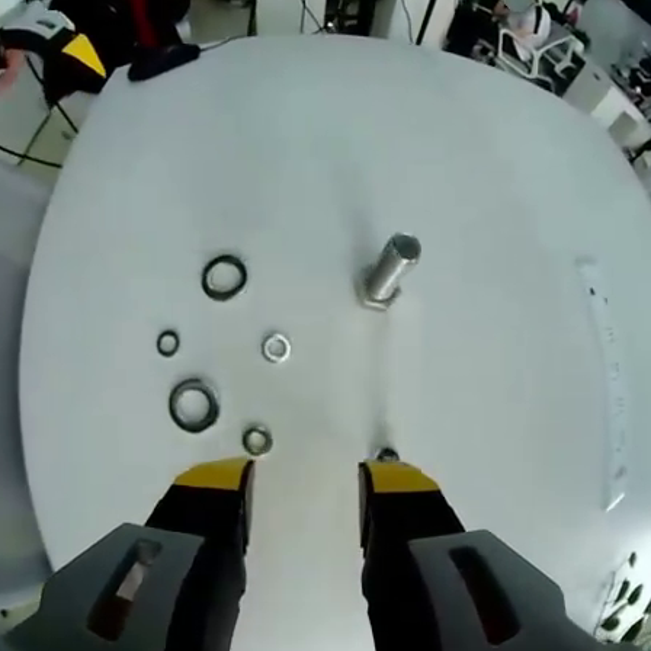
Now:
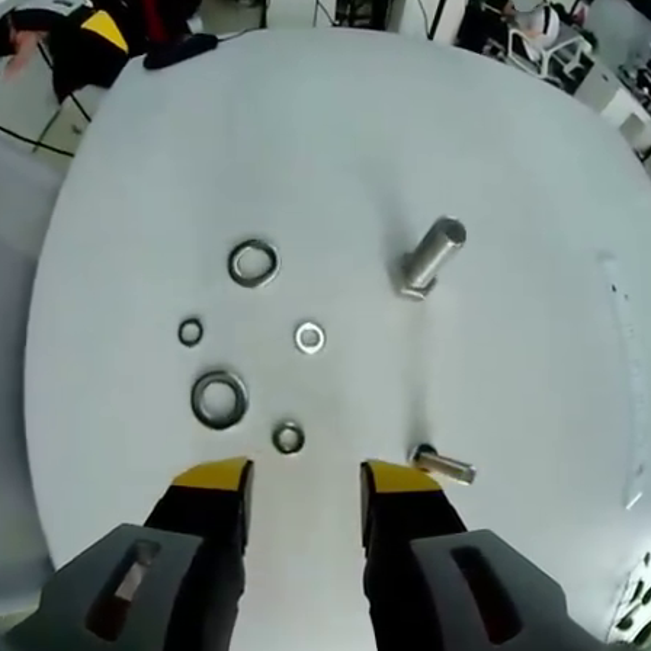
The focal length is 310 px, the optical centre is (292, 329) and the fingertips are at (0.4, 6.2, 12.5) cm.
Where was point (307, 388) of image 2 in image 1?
[275, 395]
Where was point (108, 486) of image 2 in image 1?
[99, 486]
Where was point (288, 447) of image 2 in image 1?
[256, 449]
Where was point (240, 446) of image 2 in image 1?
[214, 448]
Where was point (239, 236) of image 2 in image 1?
[212, 251]
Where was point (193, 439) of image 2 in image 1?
[172, 442]
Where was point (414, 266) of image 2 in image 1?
[376, 279]
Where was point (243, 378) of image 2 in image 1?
[216, 386]
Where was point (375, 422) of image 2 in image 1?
[339, 426]
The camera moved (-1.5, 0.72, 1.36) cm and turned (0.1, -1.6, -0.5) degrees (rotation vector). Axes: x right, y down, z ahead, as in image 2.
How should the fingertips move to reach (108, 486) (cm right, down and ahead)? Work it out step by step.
Match in image 1: (99, 486)
Lens distortion: too large to triangulate
Depth by eye ≈ 16.1 cm
Right of the camera ≈ -12.4 cm
Down from the camera ≈ 10.5 cm
From the fingertips = (right, down, depth) - fingertips = (-12.4, 10.5, 16.1) - (0.4, 6.2, 12.5) = (-12.8, 4.3, 3.6) cm
If I closed now, would that point be between the fingertips? no
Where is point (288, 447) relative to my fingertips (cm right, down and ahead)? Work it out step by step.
Match in image 1: (256, 449)
Lens distortion: too large to triangulate
Depth by eye ≈ 16.9 cm
Right of the camera ≈ -0.2 cm
Down from the camera ≈ 6.8 cm
From the fingertips = (right, down, depth) - fingertips = (-0.2, 6.8, 16.9) - (0.4, 6.2, 12.5) = (-0.6, 0.6, 4.4) cm
If I closed now, would that point be between the fingertips? no
